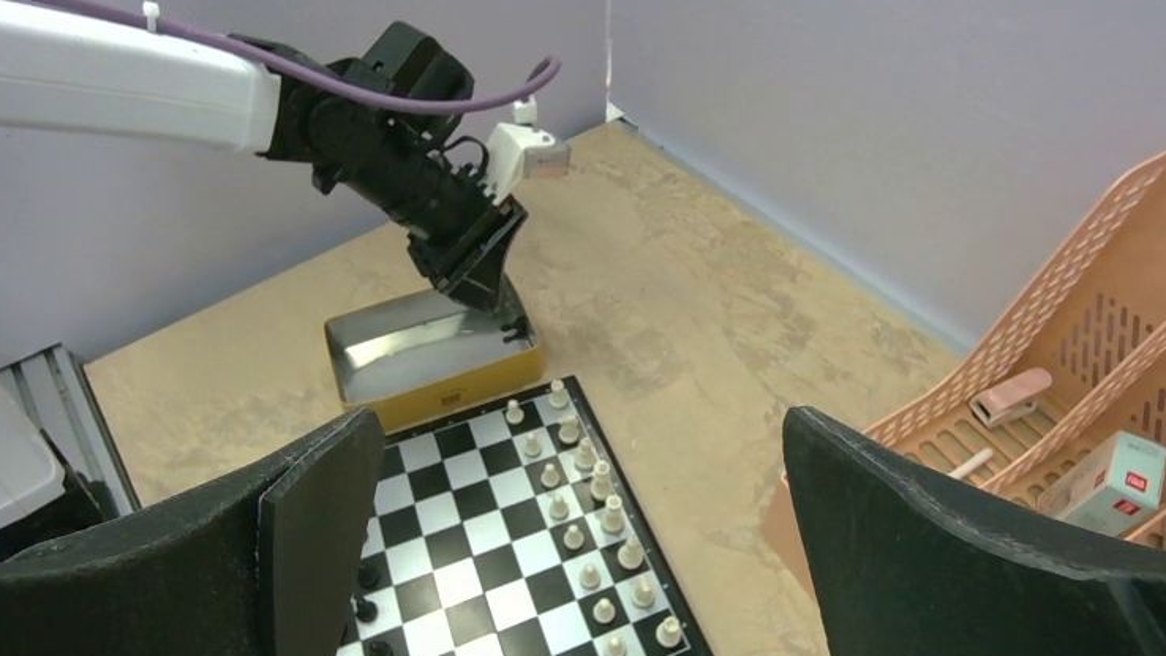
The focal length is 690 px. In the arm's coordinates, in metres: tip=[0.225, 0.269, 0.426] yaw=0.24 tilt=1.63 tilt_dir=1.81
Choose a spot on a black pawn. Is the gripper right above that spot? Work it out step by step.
Black pawn: pixel (376, 650)
Where the gripper would land: below the image
Error right in the image ~ -0.153 m
Error up in the image ~ 0.077 m
Image right, in the arm's axes = (cos(yaw), sin(yaw)) = (cos(0.24), sin(0.24)) = (0.971, 0.238)
Image up, in the arm's axes = (-sin(yaw), cos(yaw)) = (-0.238, 0.971)
Move = error right * image right + error up * image up = -0.153 * (0.971, 0.238) + 0.077 * (-0.238, 0.971) = (-0.167, 0.038) m
Target = tip + move = (0.225, 0.269) + (-0.167, 0.038) = (0.058, 0.307) m
Distance to move = sqrt((-0.167)**2 + 0.038**2) = 0.171 m
Lined up (within 0.02 m)? 0.171 >= 0.02, so no
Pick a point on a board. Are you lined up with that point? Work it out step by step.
Board: pixel (493, 634)
Where the gripper would land: below the image
Error right in the image ~ -0.072 m
Error up in the image ~ 0.093 m
Image right, in the arm's axes = (cos(yaw), sin(yaw)) = (cos(0.24), sin(0.24)) = (0.971, 0.238)
Image up, in the arm's axes = (-sin(yaw), cos(yaw)) = (-0.238, 0.971)
Move = error right * image right + error up * image up = -0.072 * (0.971, 0.238) + 0.093 * (-0.238, 0.971) = (-0.092, 0.073) m
Target = tip + move = (0.225, 0.269) + (-0.092, 0.073) = (0.133, 0.342) m
Distance to move = sqrt((-0.092)**2 + 0.073**2) = 0.117 m
Lined up (within 0.02 m)? 0.117 >= 0.02, so no
